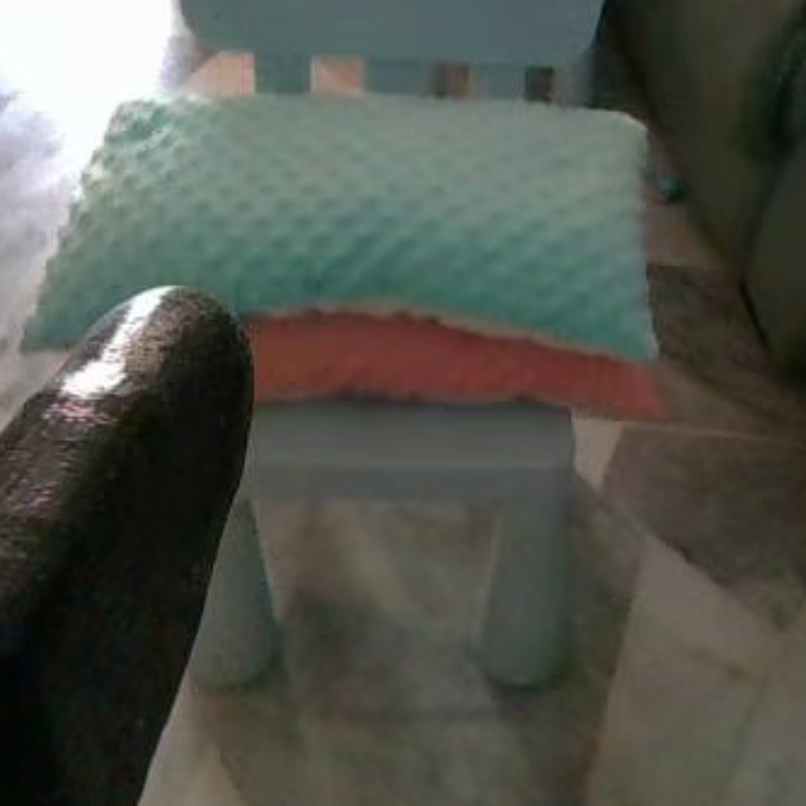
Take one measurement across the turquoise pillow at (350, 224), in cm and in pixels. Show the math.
Physical span ≈ 39.8 cm
Edges: (71, 219), (642, 230)
Span in pixels = √((642 - 71)² + (230 - 219)²) = 571 px
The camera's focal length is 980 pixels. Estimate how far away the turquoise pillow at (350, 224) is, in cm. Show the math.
Distance from the camera = focal length × physical span / span in pixels = 980 × 39.8 / 571 = 68.3 cm
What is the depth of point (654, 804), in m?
0.822
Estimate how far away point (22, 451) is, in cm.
6.9
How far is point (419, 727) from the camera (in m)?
0.856
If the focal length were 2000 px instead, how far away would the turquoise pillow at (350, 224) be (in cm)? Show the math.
Distance from the camera = focal length × physical span / span in pixels = 2000 × 39.8 / 571 = 139.4 cm
